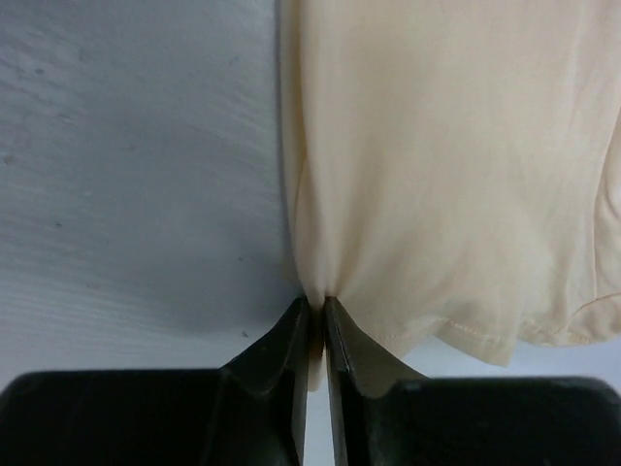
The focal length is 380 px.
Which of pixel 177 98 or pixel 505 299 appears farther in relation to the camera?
pixel 505 299

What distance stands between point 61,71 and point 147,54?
21mm

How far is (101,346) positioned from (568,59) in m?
0.202

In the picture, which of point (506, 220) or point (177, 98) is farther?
point (506, 220)

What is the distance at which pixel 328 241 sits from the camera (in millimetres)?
134

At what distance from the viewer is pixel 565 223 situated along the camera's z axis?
18.0cm

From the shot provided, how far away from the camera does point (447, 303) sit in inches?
6.78

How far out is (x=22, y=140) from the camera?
0.098 meters

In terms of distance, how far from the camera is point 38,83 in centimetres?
9.3

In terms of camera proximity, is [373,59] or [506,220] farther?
[506,220]

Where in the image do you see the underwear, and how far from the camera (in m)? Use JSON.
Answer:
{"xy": [446, 175], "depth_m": 0.140}

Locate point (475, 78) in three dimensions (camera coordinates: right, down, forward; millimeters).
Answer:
(53, -54, 127)

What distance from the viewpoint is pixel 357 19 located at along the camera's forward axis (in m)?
0.105

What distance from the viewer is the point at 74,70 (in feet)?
0.306

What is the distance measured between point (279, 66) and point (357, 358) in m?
0.079

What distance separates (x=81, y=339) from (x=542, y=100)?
0.192 m

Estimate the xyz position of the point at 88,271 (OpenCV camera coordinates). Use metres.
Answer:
(-0.074, 0.010, 0.122)

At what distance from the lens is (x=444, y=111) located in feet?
0.420
